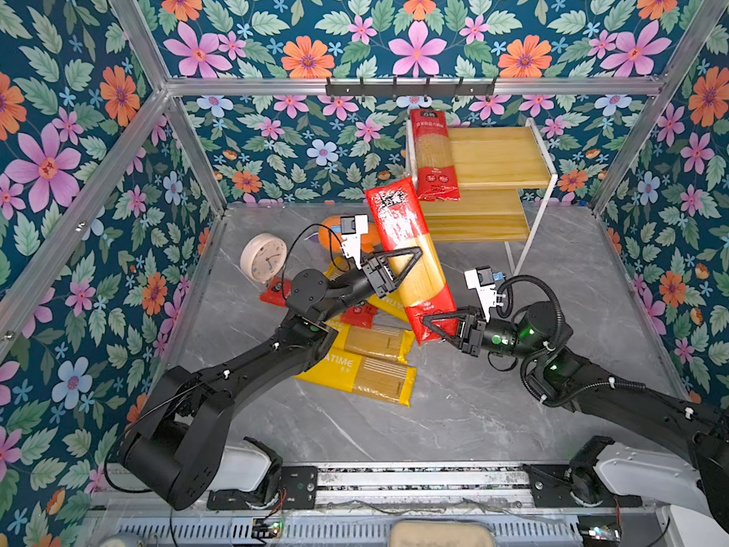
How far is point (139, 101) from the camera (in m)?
0.890
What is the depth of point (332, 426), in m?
0.838
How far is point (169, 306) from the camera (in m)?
1.020
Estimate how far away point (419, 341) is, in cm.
70.4
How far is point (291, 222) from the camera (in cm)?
120.8
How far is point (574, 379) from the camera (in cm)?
59.6
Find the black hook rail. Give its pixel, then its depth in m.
(361, 91), 0.933 m
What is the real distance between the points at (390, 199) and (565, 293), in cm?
61.6
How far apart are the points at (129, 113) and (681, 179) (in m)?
1.252
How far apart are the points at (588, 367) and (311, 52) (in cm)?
84.1
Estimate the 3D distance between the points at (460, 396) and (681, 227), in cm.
64.7
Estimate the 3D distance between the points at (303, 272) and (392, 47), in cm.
57.8
